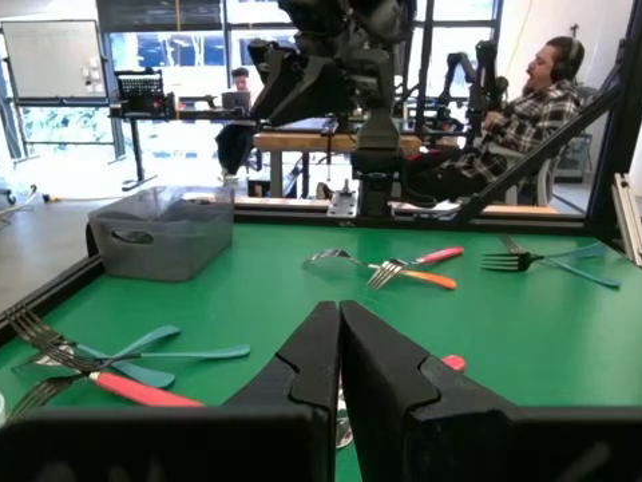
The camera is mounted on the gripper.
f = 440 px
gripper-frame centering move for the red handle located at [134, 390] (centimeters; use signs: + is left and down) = [+14, +17]
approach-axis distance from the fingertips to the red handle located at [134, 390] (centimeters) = 18
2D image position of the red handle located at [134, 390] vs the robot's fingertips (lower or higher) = lower
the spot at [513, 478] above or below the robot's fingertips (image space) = below
